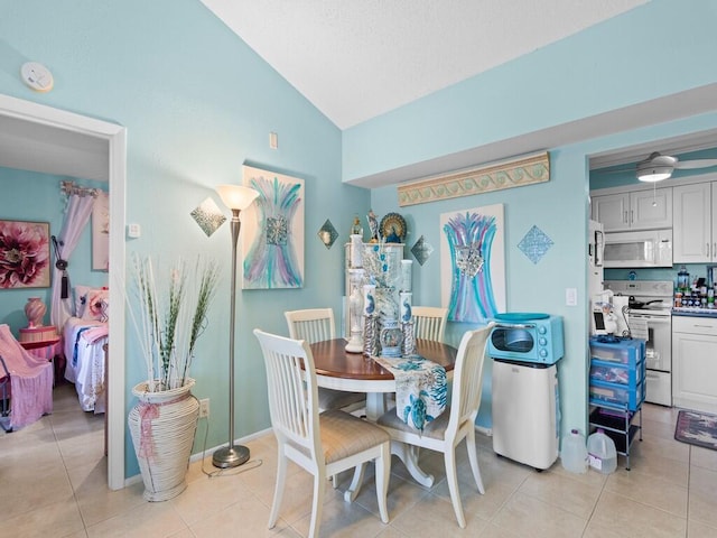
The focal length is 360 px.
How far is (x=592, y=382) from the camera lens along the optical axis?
251 centimetres

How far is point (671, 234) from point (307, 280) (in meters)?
3.66

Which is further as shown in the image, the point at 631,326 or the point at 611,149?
the point at 631,326

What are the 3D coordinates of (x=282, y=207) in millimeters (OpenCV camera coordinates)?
(-628, -507, 2955)

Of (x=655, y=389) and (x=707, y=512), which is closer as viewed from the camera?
(x=707, y=512)

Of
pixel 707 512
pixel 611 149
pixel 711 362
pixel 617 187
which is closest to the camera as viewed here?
pixel 707 512

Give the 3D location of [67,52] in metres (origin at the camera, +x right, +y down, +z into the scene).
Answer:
(-1.61, -1.20, 1.97)

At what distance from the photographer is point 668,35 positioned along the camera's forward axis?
1.80 m

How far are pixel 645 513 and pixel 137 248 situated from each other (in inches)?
128

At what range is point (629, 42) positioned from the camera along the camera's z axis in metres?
1.90

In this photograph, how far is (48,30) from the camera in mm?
1904

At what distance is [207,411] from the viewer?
2.54 metres

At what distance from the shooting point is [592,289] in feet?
8.48

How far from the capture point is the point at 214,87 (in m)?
2.58

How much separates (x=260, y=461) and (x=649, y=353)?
367cm

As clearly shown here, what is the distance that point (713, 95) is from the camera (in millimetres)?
1824

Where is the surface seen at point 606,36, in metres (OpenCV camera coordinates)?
(1.37, -1.29, 1.97)

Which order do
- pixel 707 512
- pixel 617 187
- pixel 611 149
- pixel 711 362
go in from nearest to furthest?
pixel 707 512, pixel 611 149, pixel 711 362, pixel 617 187

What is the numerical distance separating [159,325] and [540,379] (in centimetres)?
239

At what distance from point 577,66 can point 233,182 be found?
236 centimetres

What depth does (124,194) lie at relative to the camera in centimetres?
217

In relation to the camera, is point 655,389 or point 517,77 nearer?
point 517,77

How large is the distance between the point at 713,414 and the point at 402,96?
12.9 feet
